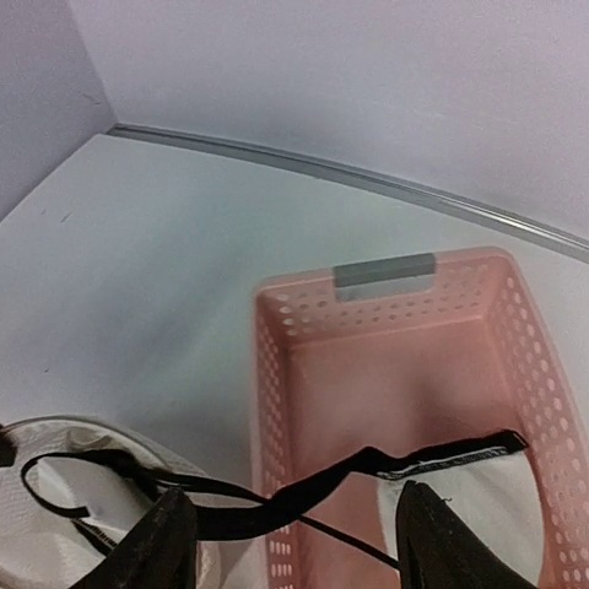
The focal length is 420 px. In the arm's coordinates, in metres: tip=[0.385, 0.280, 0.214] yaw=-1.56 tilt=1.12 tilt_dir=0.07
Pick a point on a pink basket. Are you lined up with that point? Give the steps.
Pink basket: at (404, 355)
Going straight down, the gripper lands at: (338, 552)
Error right in the image ≈ 0.067 m
Error up in the image ≈ 0.159 m
Image right, in the arm's axes = (cos(yaw), sin(yaw)) = (cos(-1.56), sin(-1.56)) = (0.011, -1.000)
Image up, in the arm's axes = (-sin(yaw), cos(yaw)) = (1.000, 0.011)
Move = error right × image right + error up × image up = 0.067 × (0.011, -1.000) + 0.159 × (1.000, 0.011) = (0.160, -0.065) m
Goal = tip + move = (0.385, 0.280) + (0.160, -0.065) = (0.545, 0.215) m
Length of the move = √(0.160² + (-0.065)²) = 0.173 m
Lined up (within 0.02 m)? 0.173 ≥ 0.02, so no
